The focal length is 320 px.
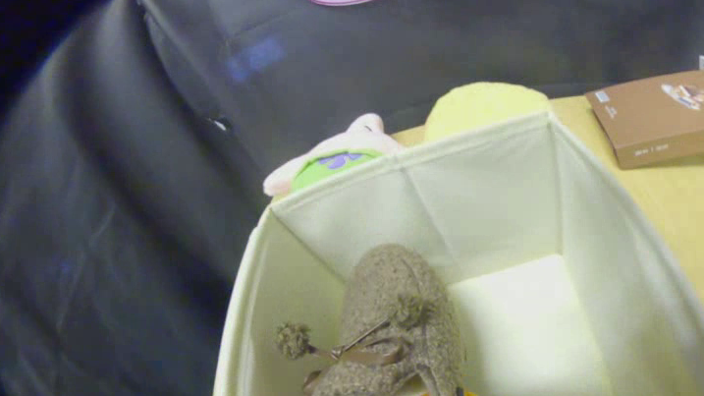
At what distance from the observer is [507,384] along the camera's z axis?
0.18 m

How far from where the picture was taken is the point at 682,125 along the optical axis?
0.707ft

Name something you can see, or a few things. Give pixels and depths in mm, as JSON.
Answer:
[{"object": "yellow dome", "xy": [484, 107], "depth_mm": 318}, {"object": "open storage box", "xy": [327, 229], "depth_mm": 237}]

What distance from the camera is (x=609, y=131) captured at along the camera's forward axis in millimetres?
298

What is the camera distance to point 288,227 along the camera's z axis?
237mm

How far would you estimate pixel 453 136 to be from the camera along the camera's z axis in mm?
183

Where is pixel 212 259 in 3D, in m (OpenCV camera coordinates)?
(-0.374, 0.155, 0.782)

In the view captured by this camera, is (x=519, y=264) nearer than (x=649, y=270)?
No

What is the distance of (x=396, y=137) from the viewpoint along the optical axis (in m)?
0.55

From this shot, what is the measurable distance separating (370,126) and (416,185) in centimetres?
31.0

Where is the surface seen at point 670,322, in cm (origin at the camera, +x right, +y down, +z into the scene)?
(12.2, 4.9, 7.0)

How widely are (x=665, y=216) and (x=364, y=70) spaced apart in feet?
1.96

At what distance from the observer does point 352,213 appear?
0.750ft

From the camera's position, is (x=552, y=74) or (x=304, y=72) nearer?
(x=552, y=74)

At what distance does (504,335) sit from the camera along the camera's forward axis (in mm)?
214

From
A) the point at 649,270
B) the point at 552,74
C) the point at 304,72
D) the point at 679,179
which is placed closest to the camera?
the point at 649,270

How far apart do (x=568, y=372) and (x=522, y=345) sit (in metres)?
0.05

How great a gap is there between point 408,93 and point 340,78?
15.0 centimetres
